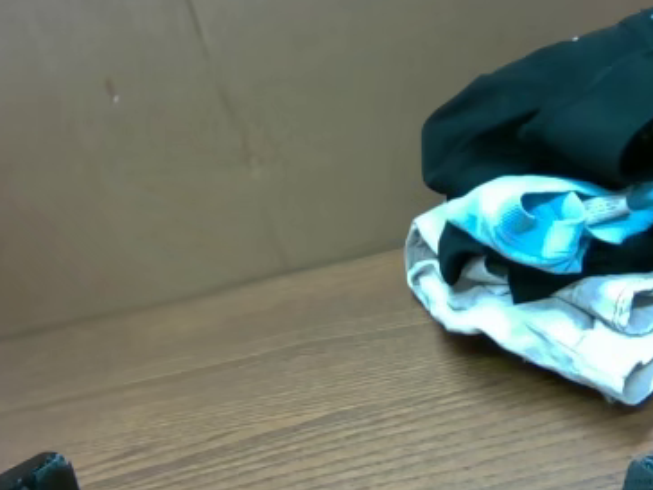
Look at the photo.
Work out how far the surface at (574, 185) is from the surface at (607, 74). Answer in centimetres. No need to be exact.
7cm.
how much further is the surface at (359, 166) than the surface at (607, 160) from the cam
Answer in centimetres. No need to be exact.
29cm.
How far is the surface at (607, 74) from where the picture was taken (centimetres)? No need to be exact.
34cm.
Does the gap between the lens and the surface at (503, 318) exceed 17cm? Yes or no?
Yes.
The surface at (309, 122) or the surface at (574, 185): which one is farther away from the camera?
The surface at (309, 122).
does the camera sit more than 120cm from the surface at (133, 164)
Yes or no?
No.
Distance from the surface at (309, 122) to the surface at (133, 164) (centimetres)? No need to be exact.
18cm.
